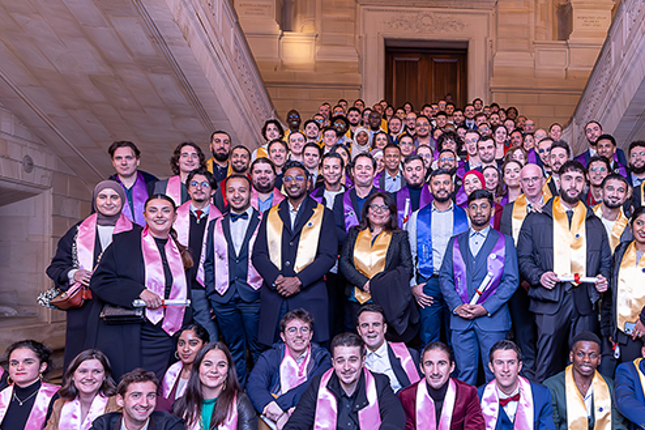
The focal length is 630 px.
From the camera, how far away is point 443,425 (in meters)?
3.08

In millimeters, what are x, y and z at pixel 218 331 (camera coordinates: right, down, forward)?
(-655, 777, 4302)

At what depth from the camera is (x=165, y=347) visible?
394cm

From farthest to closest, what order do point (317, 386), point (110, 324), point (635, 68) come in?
point (635, 68)
point (110, 324)
point (317, 386)

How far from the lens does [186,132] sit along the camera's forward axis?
8341 millimetres

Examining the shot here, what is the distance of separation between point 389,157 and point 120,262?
2516mm

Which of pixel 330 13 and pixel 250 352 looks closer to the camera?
pixel 250 352

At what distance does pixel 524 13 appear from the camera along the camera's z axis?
1324cm

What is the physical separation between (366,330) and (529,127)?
19.8 ft

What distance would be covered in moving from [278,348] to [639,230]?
227 centimetres

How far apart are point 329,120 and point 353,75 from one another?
429 cm

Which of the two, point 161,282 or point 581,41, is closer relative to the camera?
point 161,282

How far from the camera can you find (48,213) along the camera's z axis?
344 inches

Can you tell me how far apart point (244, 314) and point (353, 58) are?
10045 millimetres

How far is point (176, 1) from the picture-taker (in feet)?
21.6

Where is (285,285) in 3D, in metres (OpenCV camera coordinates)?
(-0.21, 0.44, 3.96)

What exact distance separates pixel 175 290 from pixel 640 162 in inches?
149

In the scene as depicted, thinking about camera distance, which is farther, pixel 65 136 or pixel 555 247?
pixel 65 136

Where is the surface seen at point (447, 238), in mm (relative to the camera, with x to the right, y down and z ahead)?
(862, 163, 4204)

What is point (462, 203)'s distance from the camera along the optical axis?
4.66 m

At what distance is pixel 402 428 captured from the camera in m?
3.11

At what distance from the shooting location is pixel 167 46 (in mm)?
6841

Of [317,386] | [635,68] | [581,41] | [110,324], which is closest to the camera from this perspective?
[317,386]
